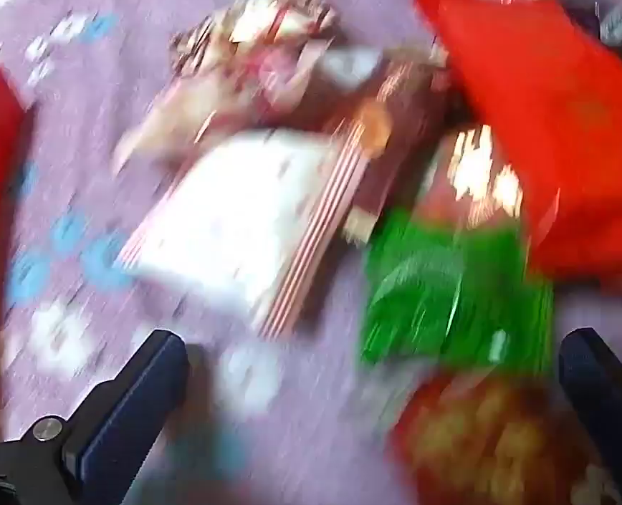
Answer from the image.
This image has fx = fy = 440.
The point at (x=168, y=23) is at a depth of 190 millimetres.
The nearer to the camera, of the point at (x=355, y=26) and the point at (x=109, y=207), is the point at (x=109, y=207).
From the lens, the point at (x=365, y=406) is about 115 millimetres away.
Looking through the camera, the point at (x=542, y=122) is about 101 millimetres away.
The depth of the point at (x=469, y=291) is 105 millimetres.
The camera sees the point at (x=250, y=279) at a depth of 118 millimetres.
